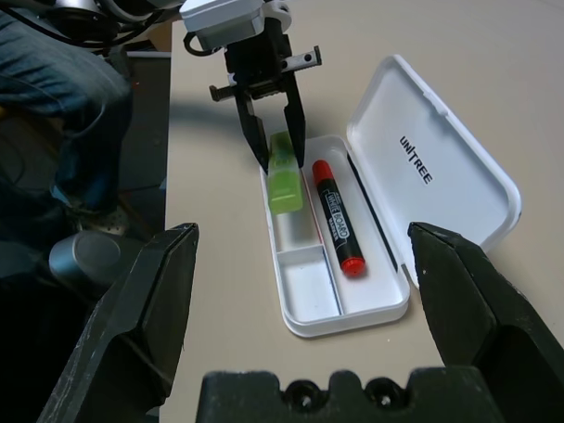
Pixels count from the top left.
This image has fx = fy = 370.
Tell me which of the pencil case at column 347, row 320 and pixel column 243, row 389 sits nearer to the lens.
pixel column 243, row 389
Could you work out the distance between the pencil case at column 347, row 320 and pixel column 518, row 265? Round it.
13 centimeters
What is the distance between the camera and pixel column 518, row 265? Round it.
25 centimeters
please estimate depth for pixel column 179, row 124
Round it.
43 centimeters
depth of pixel column 149, row 354
Round it.
8 centimeters
